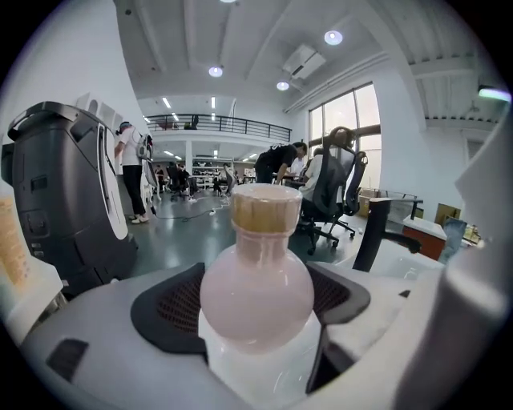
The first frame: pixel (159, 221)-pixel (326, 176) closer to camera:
pixel (326, 176)
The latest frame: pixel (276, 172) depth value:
1.61 m
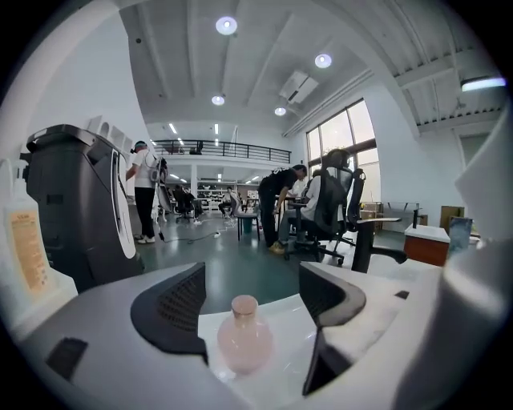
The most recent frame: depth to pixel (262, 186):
1.69 m
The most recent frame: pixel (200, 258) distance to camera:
1.30 m
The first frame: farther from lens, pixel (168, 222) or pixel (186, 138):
pixel (186, 138)
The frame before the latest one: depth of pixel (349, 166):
0.99 m
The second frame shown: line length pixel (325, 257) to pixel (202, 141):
6.73 m
